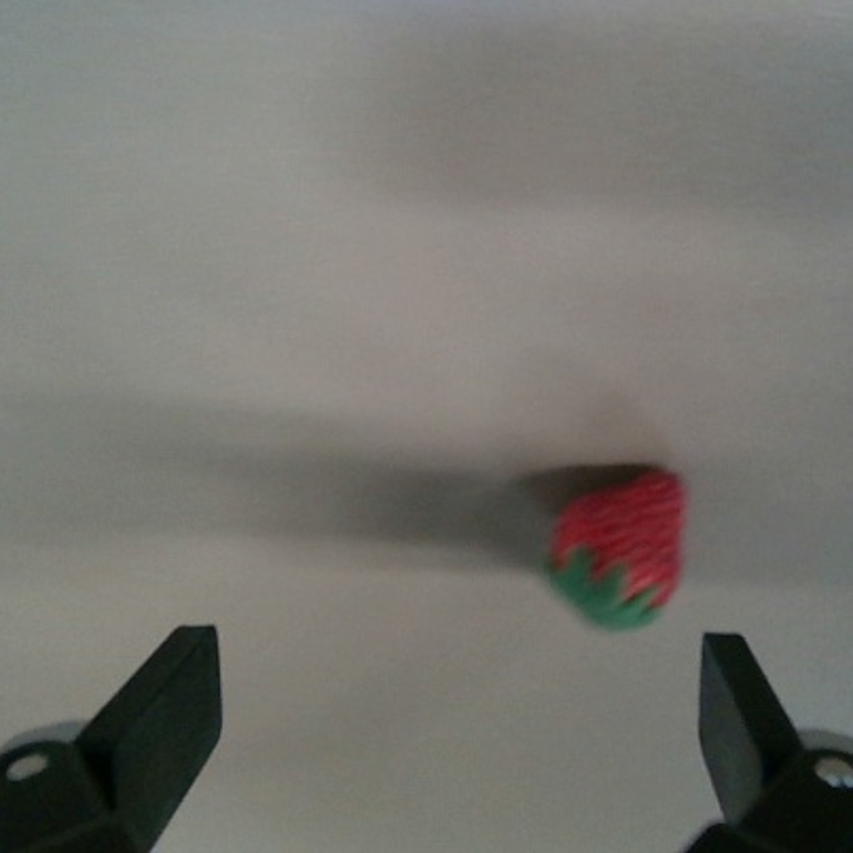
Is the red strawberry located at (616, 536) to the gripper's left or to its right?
Right
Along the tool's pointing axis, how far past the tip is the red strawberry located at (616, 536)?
0.025 meters
